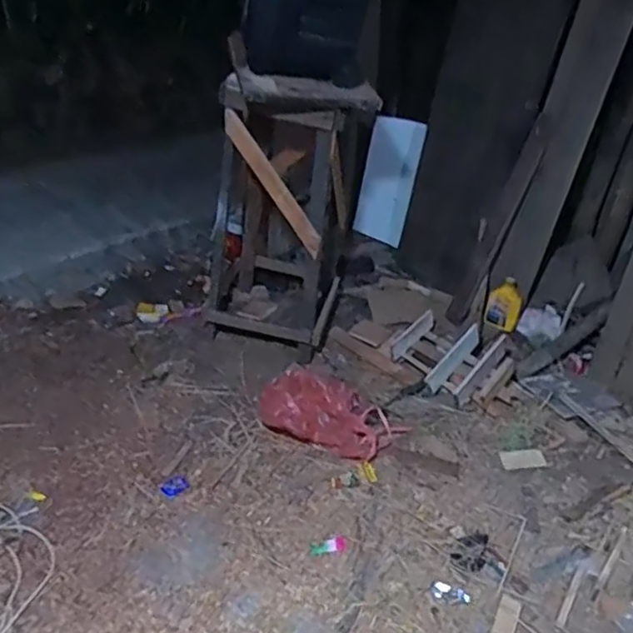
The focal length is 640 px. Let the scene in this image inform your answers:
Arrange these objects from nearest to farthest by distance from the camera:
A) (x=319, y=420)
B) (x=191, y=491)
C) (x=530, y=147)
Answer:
1. (x=191, y=491)
2. (x=319, y=420)
3. (x=530, y=147)

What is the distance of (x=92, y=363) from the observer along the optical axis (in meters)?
1.833

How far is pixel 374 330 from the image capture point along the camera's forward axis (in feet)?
6.882

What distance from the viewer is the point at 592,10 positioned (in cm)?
184.6

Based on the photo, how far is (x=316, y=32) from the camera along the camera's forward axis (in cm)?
163.4

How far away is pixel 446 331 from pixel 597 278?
581mm

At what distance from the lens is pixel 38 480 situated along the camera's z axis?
4.776ft

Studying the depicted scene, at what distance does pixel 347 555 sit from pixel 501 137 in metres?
1.445

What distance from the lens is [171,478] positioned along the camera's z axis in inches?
61.05

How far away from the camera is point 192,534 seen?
1.424m

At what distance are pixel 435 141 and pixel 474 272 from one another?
0.580 metres

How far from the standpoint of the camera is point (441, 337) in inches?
80.80

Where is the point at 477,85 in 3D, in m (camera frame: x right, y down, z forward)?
(0.560, -0.804, 2.217)

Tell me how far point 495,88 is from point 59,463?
69.71 inches

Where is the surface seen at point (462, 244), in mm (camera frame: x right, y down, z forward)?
(542, -267, 2366)

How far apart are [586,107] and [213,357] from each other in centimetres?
135.3

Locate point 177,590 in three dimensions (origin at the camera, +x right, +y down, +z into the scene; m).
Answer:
(-0.284, 0.563, 1.307)

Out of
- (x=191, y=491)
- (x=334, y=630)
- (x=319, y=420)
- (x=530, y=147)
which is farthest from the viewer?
(x=530, y=147)

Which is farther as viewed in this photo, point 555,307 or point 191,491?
point 555,307

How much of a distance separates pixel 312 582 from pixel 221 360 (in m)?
0.765

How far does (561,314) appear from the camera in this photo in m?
2.164

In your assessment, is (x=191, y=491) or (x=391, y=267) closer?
(x=191, y=491)

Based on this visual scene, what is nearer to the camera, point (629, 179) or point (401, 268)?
point (629, 179)
